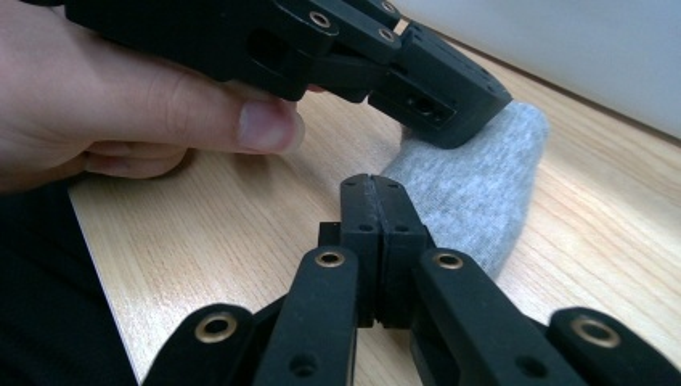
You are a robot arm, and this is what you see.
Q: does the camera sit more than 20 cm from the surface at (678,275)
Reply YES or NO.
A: NO
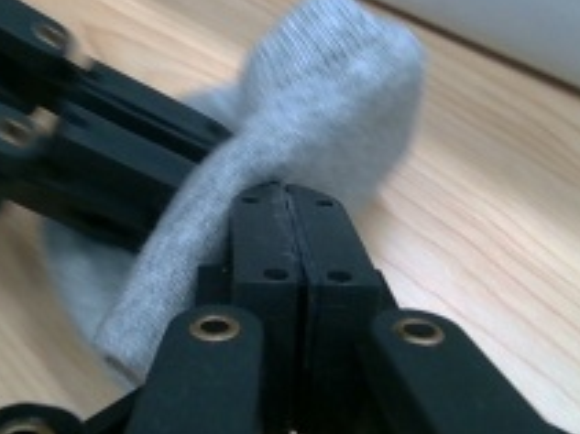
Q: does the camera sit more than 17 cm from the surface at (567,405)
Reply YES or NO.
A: NO
